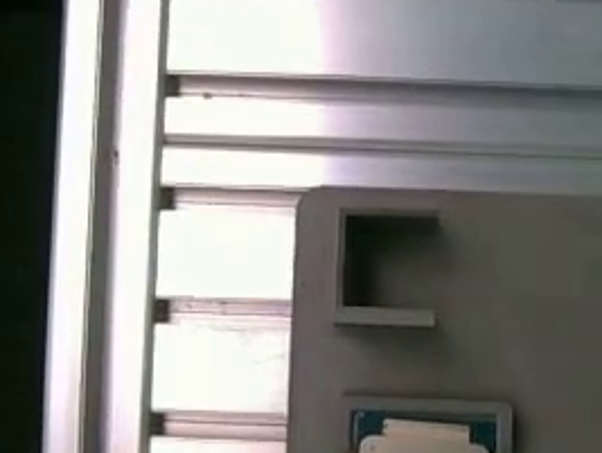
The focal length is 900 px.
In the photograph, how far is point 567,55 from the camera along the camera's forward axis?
0.314 meters

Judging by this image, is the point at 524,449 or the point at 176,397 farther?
the point at 176,397

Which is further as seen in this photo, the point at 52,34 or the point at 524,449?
the point at 52,34

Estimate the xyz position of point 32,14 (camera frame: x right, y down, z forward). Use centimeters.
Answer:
(-34.8, -27.5, 123.5)

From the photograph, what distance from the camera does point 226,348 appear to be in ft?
1.034

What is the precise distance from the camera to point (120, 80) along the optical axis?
0.332 m

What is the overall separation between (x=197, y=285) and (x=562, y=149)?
137 millimetres

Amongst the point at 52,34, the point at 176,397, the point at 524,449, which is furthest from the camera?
the point at 52,34

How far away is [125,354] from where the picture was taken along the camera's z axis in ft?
1.043

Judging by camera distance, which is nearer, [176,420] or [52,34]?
[176,420]

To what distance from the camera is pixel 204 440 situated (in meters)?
0.312

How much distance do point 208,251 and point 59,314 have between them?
56 mm

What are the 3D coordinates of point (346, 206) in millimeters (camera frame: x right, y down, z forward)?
(14, -6, 271)

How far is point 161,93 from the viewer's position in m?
0.328

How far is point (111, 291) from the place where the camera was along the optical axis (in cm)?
32.2

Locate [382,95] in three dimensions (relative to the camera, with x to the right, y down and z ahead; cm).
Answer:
(2.9, -4.6, 32.0)

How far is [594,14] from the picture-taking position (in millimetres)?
315

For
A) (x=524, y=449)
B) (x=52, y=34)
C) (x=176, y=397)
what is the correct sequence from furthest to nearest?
1. (x=52, y=34)
2. (x=176, y=397)
3. (x=524, y=449)

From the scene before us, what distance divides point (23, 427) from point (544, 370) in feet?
3.297

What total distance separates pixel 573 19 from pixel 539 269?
0.090m

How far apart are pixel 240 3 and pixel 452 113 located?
0.278 feet

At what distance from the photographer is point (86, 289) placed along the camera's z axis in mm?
321
